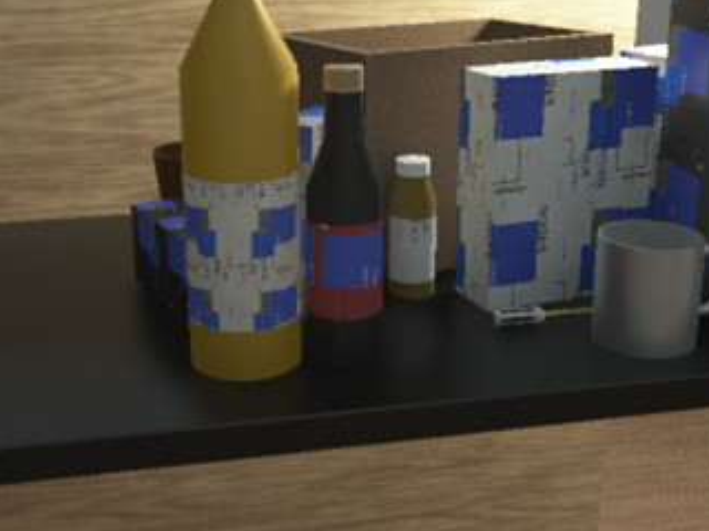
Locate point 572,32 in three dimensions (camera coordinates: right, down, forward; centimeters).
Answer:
(23.2, -24.8, 108.8)

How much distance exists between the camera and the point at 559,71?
87.2 cm

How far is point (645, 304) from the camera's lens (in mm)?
813

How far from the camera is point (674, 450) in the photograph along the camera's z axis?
7.489 ft

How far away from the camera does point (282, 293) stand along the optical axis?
2.546 ft

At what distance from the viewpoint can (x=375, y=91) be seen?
3.032 feet

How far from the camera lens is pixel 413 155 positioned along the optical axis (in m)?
0.94

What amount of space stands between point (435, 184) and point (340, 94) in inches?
10.14

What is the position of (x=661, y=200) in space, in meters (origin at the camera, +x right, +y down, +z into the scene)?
(0.291, -0.063, 0.986)

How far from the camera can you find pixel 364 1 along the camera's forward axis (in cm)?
139.6

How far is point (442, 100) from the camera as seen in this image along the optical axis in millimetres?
965

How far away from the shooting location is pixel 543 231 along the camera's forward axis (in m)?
0.91

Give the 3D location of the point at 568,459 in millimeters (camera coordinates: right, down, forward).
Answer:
(349, 315, 1719)

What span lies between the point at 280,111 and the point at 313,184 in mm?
69
